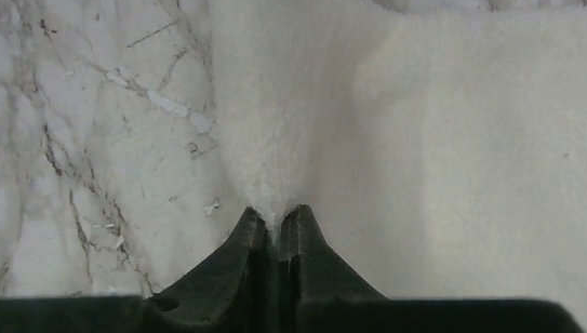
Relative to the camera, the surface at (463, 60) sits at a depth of 0.183 meters.
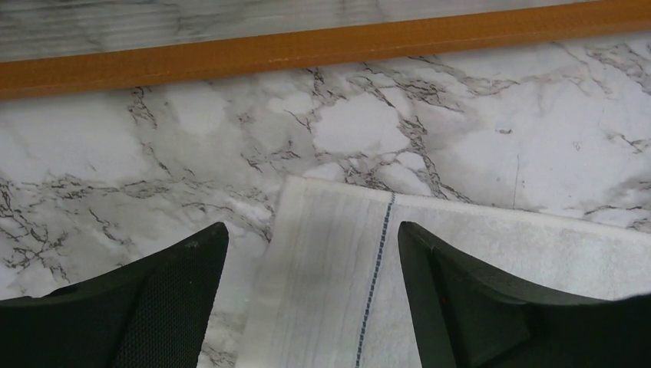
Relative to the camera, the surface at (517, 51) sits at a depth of 0.213 meters.
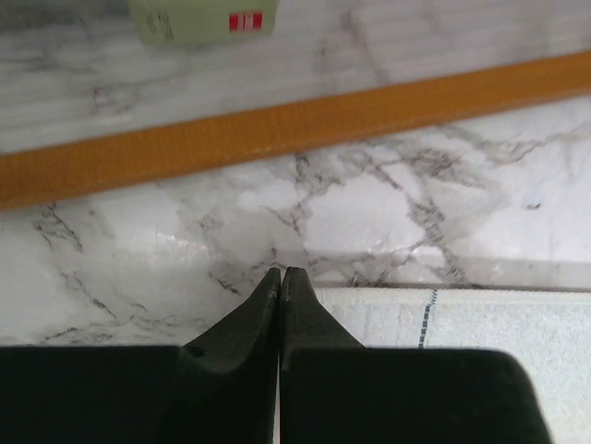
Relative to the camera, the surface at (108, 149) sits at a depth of 0.156 meters.
